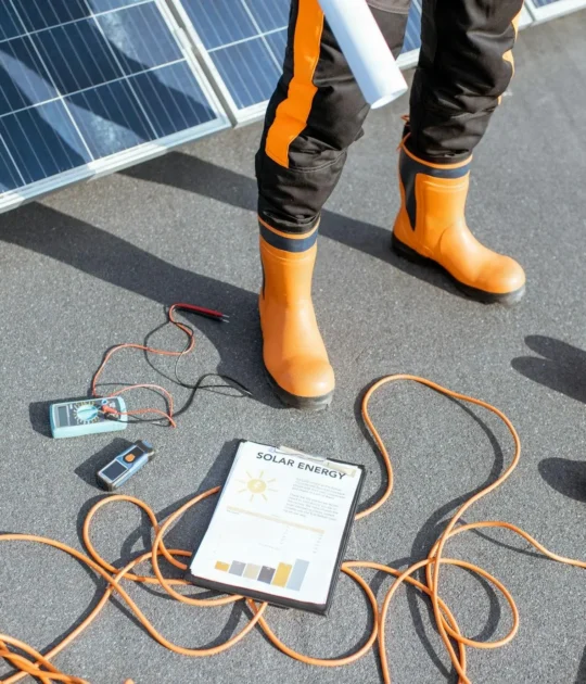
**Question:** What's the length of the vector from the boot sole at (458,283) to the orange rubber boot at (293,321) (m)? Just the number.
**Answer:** 0.37

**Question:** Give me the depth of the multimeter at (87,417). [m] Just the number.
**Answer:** 2.13

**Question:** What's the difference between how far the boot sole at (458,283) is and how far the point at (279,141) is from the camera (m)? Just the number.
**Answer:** 0.44

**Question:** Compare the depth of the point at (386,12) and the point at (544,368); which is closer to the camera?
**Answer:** point at (386,12)

